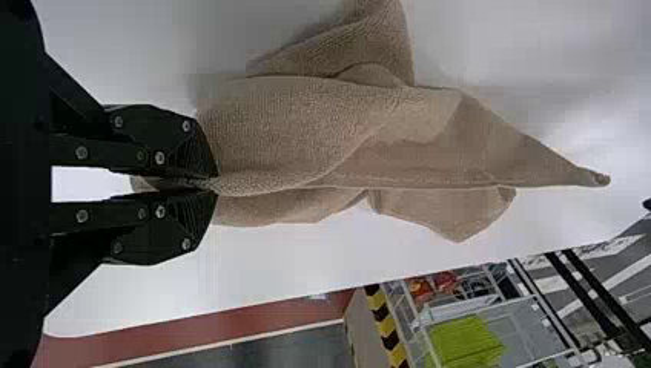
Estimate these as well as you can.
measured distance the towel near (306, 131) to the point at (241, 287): 36.6cm
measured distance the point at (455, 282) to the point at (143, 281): 163.1cm
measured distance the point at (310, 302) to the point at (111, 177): 256.9cm
